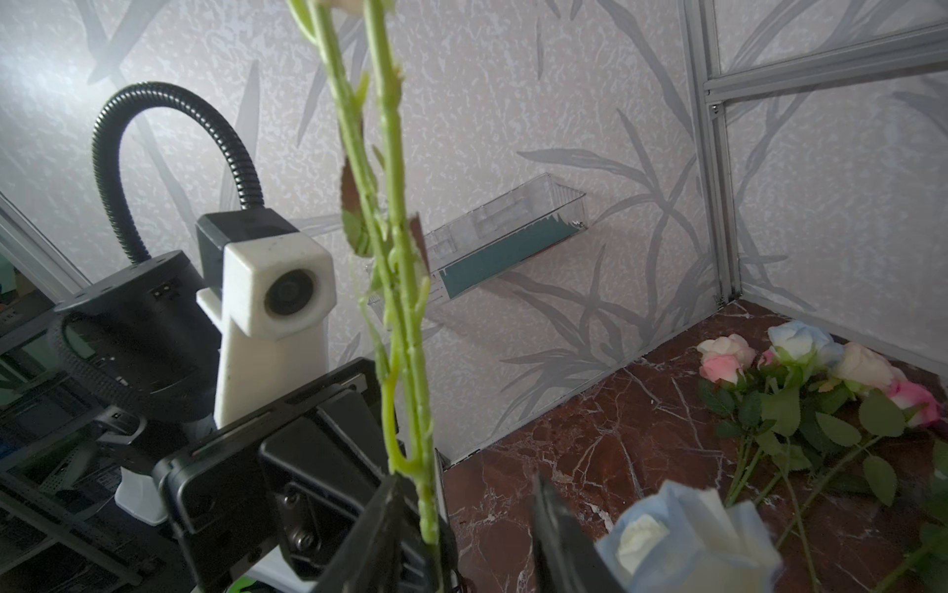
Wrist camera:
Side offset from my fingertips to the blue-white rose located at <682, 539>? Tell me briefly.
7.2 centimeters to the right, roughly.
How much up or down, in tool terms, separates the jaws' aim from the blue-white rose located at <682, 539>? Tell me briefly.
2.5 centimeters down relative to the gripper axis.
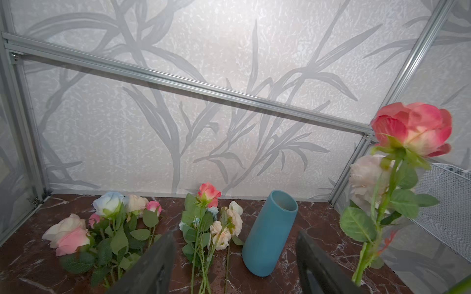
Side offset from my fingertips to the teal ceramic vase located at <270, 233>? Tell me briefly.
9.0 centimeters to the right, roughly.
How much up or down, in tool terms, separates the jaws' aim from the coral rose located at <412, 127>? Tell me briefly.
2.0 centimeters up relative to the gripper axis.
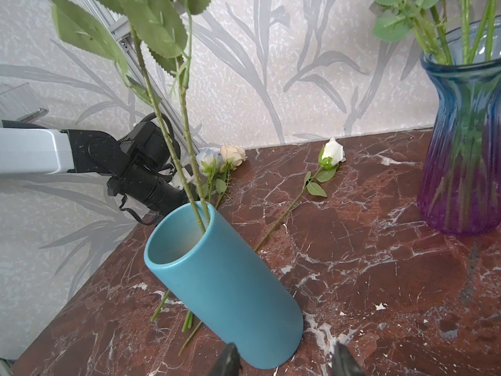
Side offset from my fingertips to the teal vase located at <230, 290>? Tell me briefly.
4.4 centimeters to the left, roughly.
